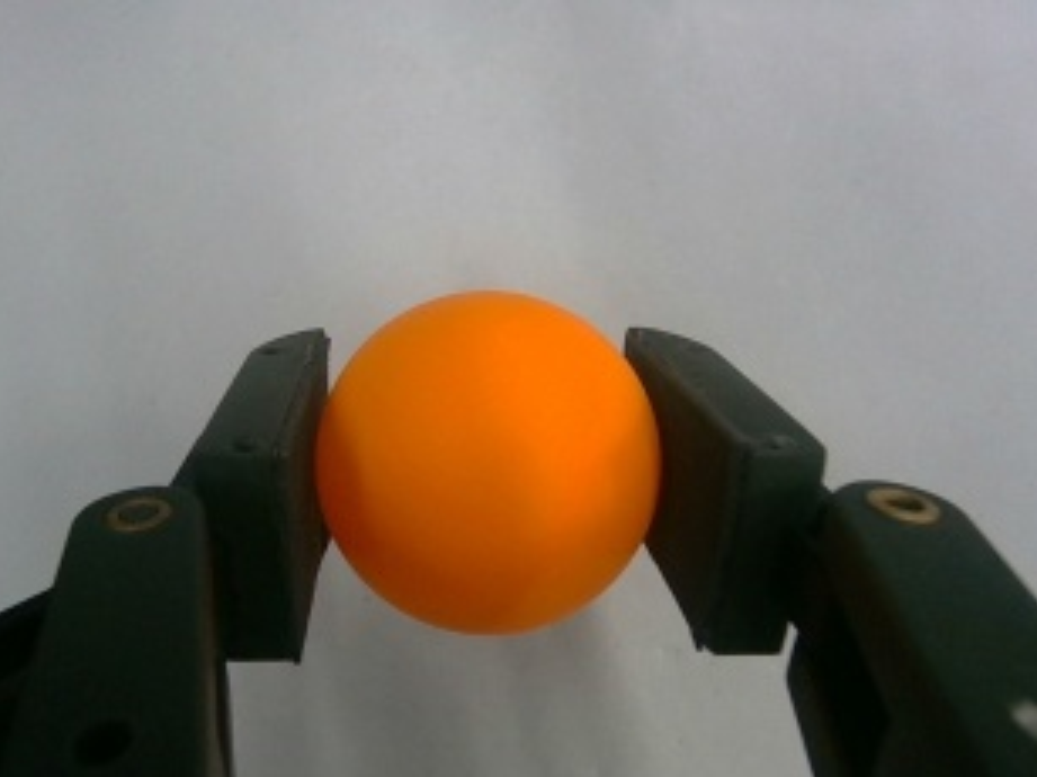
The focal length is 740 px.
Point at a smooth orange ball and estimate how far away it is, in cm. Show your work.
Position in the image: (488, 440)
Edges: (368, 341), (609, 582)
Span in the image = sqrt((609 - 368)^2 + (582 - 341)^2) = 341 px
Physical span: about 4.2 cm
Distance from the camera = focal length * physical span / span in the image = 740 * 4.2 / 341 = 9.1 cm
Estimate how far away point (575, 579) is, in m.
0.09
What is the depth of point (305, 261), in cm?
15.3
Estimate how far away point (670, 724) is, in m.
0.14
